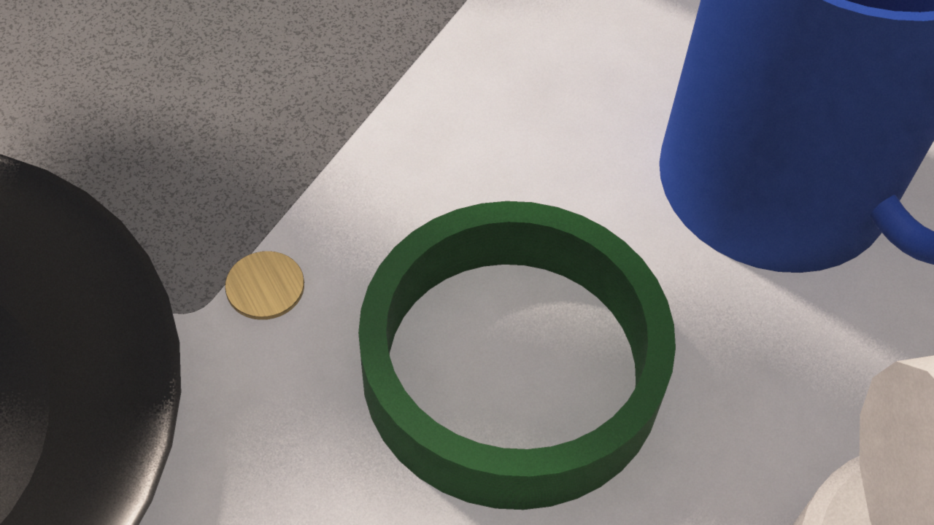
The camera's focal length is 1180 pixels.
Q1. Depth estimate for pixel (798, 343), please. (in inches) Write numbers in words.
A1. Fifteen inches.

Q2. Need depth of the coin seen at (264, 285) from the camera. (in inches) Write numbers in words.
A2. Fifteen inches.

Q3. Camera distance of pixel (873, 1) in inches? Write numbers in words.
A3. Fifteen inches.

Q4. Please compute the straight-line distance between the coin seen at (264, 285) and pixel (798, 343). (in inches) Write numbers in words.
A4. Seven inches.

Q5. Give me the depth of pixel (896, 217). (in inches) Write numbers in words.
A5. Fourteen inches.

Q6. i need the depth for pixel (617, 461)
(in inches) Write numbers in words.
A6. Thirteen inches.

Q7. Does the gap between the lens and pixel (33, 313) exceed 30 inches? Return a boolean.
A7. False

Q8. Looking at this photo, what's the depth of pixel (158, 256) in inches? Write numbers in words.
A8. Fifteen inches.

